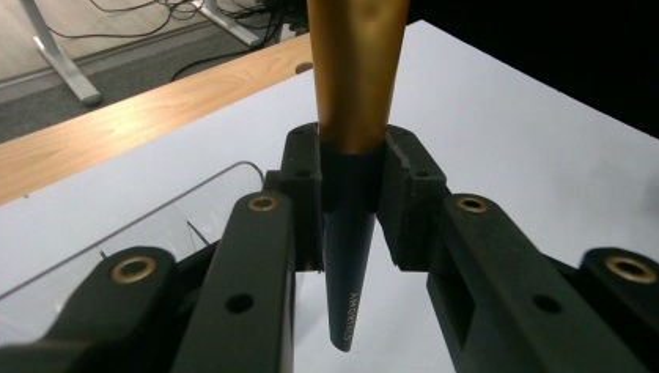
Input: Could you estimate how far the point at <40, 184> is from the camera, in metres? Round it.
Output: 0.31 metres
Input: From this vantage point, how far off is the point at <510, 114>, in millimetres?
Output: 447 millimetres
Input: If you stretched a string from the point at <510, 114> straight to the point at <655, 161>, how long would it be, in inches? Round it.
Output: 7 inches
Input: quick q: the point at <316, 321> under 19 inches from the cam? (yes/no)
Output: yes
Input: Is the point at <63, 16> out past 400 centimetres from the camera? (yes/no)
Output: no
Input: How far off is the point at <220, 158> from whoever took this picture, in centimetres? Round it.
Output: 33 centimetres
